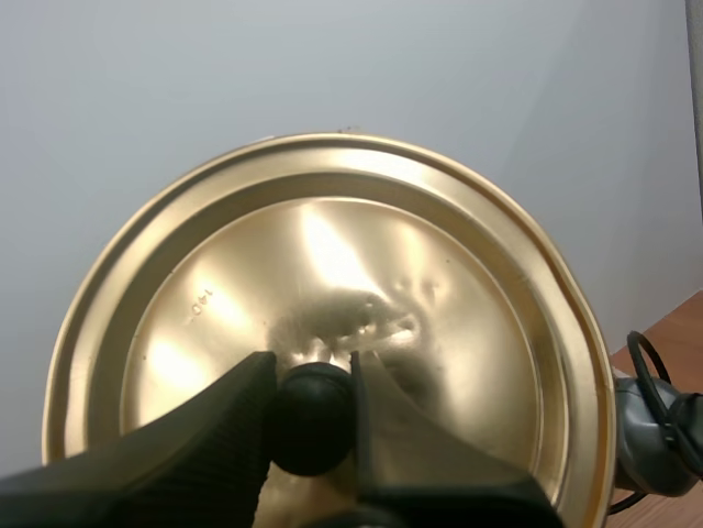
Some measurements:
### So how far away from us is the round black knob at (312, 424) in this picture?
Its depth is about 11.3 centimetres.

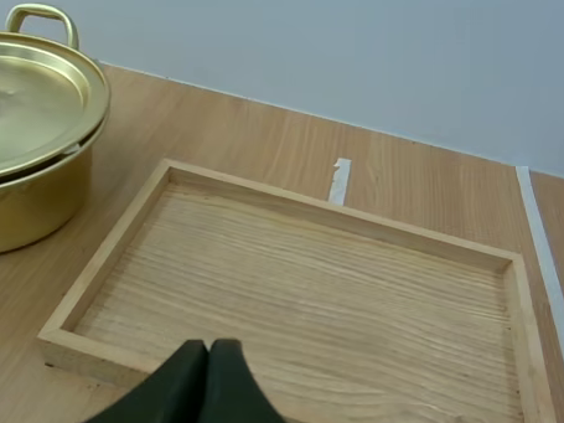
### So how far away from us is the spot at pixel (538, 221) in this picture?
Its depth is about 40.2 centimetres.

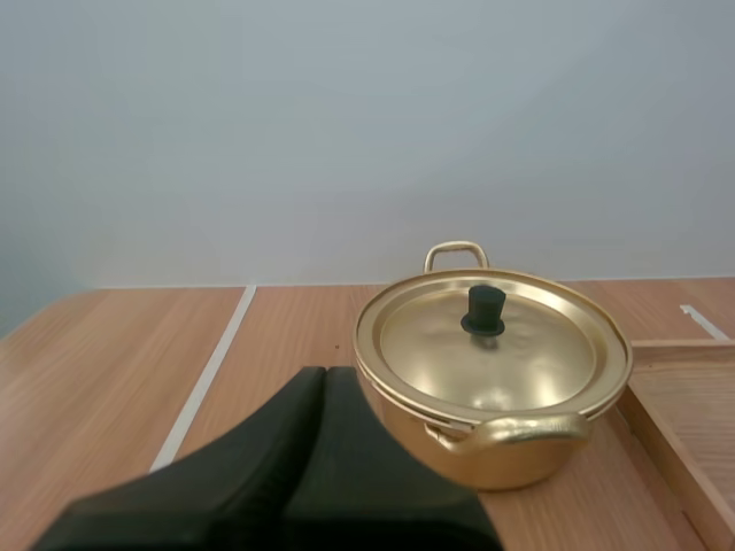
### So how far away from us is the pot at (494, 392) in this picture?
Its depth is about 23.9 centimetres.

